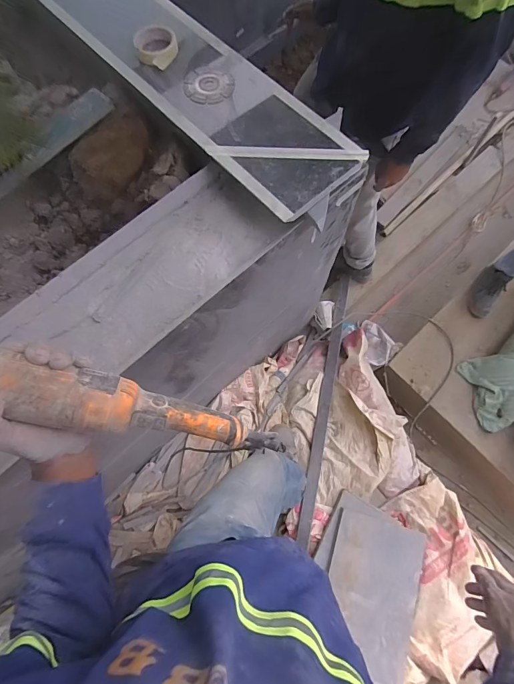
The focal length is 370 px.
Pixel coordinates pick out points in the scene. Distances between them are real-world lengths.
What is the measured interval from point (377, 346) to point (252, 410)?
707 mm

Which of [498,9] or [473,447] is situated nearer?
[498,9]

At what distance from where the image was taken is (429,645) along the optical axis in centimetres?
121.8

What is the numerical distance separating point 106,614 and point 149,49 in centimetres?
97.5

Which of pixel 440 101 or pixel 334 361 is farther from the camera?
pixel 334 361

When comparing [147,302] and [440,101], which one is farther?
[440,101]

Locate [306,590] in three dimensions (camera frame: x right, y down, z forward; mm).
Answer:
(62, 308, 458)

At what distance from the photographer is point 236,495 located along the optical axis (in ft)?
2.193

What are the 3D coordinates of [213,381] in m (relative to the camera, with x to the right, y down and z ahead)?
(-0.136, 0.125, 1.165)

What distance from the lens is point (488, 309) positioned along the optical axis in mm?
1652

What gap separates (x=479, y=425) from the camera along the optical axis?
155.5 centimetres

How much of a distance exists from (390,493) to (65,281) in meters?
1.260

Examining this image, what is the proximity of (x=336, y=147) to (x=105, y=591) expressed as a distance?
773 mm

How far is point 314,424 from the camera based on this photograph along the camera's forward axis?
1.388m

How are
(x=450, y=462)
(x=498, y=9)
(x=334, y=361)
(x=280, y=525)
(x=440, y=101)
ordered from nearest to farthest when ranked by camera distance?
1. (x=498, y=9)
2. (x=440, y=101)
3. (x=280, y=525)
4. (x=334, y=361)
5. (x=450, y=462)

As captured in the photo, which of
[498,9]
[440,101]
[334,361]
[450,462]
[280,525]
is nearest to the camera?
[498,9]

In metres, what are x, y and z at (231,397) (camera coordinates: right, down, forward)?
(-0.089, 0.198, 1.313)

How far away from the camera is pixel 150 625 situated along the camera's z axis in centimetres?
28.5

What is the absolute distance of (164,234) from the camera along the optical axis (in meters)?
0.733

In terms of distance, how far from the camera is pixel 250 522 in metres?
0.620

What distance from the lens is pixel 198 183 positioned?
0.745 m

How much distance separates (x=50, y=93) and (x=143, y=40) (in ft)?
0.747

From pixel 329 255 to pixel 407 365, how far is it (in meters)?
0.811
